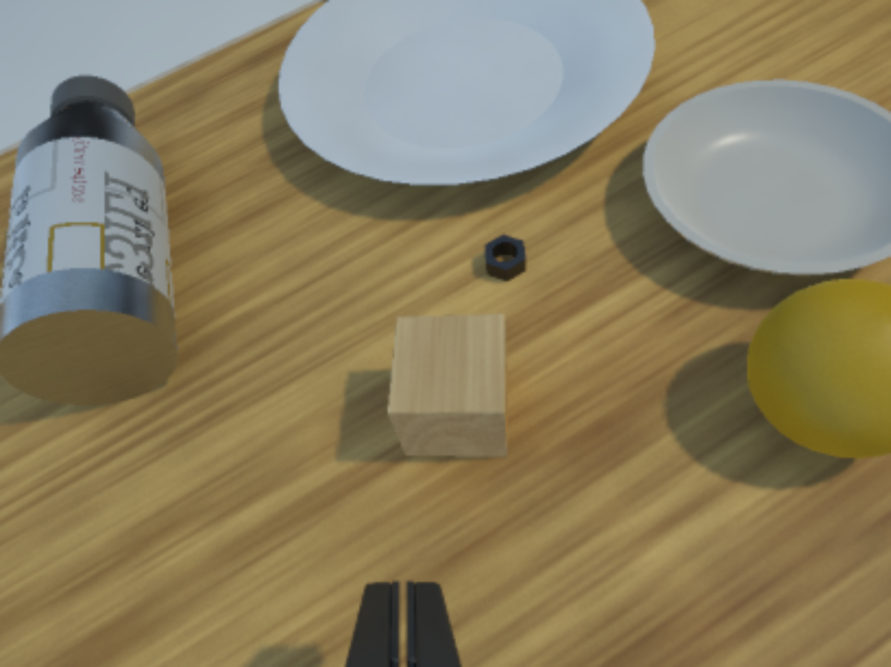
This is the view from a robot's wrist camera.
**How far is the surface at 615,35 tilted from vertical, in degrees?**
67

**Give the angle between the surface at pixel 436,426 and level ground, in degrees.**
90

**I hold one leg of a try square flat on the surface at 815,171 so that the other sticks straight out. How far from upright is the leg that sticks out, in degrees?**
1

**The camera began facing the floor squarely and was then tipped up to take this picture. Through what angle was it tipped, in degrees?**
33

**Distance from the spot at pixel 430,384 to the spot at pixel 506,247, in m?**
0.071

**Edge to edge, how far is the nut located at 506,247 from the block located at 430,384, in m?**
0.031

